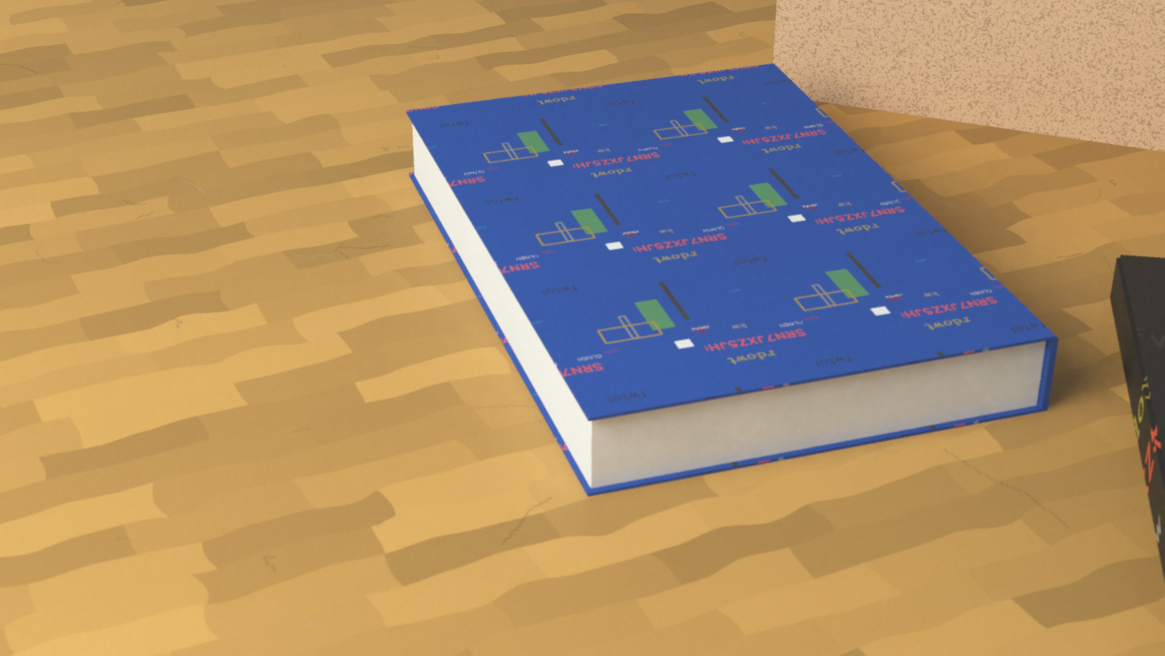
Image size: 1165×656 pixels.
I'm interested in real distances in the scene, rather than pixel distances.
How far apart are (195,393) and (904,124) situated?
0.926 feet

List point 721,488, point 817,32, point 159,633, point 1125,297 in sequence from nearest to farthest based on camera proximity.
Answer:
point 159,633 < point 721,488 < point 1125,297 < point 817,32

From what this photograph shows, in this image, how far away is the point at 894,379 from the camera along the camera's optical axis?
50.6cm

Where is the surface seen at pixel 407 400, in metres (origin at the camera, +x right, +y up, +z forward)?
(-0.048, -0.020, 0.529)

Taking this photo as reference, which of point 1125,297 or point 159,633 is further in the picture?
point 1125,297

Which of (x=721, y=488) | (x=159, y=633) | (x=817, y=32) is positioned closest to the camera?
(x=159, y=633)

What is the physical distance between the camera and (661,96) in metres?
0.646

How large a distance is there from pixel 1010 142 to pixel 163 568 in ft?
1.135

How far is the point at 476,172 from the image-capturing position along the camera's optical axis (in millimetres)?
596

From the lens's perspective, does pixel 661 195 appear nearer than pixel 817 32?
Yes

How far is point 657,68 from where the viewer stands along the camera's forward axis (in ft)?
2.383

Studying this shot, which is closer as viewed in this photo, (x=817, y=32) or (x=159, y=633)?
(x=159, y=633)

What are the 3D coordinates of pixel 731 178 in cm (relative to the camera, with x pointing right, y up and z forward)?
(4.6, 4.6, 59.4)

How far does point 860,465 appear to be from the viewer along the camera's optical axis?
0.504 m

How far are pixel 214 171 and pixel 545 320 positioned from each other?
18.0 centimetres

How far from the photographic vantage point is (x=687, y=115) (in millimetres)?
633

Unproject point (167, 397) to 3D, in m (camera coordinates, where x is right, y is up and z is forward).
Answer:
(-0.114, -0.019, 0.530)

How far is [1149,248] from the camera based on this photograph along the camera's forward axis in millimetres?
606

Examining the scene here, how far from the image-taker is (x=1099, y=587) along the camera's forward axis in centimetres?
46.1

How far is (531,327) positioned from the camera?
1.726ft

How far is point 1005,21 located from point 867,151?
0.212 ft

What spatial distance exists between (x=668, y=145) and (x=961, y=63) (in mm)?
127

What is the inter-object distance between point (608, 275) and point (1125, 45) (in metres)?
0.223
